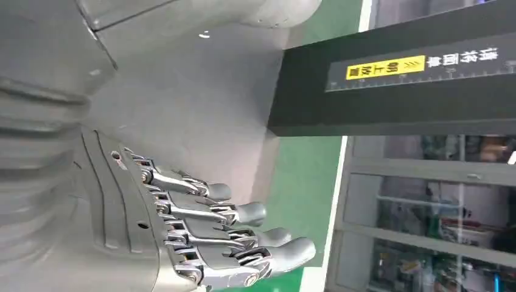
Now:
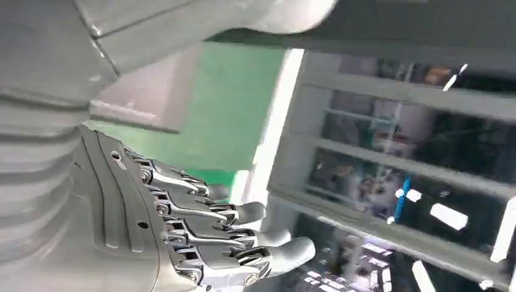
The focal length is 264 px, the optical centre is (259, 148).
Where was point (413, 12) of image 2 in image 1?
[502, 90]
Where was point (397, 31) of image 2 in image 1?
[489, 108]
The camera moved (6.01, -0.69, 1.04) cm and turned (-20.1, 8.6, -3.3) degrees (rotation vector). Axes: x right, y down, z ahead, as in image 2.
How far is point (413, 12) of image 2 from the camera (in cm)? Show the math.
In image 1: (502, 90)
Lens distortion: small
With the camera's turn undone = (502, 90) rotated by (20.1, -8.6, 3.3) degrees = (468, 9)
Disparity in x = 468 − 413 = 55 px
Pixels from centre = 468 − 259 = 209 px
Depth = (focal length × move right − pixels from centre × move ahead) ÷ disparity = (264 × 6.01 − 209 × 1.04) ÷ 55 = (1586.64 − 217.36) ÷ 55 = 1369.28 ÷ 55 = 24.9 cm
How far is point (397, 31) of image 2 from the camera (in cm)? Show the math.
In image 1: (489, 108)
Lens distortion: small
With the camera's turn undone = (489, 108) rotated by (20.1, -8.6, 3.3) degrees = (451, 28)
Disparity in x = 451 − 397 = 54 px
Pixels from centre = 451 − 259 = 192 px
Depth = (focal length × move right − pixels from centre × move ahead) ÷ disparity = (264 × 6.01 − 192 × 1.04) ÷ 54 = (1586.64 − 199.68) ÷ 54 = 1386.96 ÷ 54 = 25.7 cm
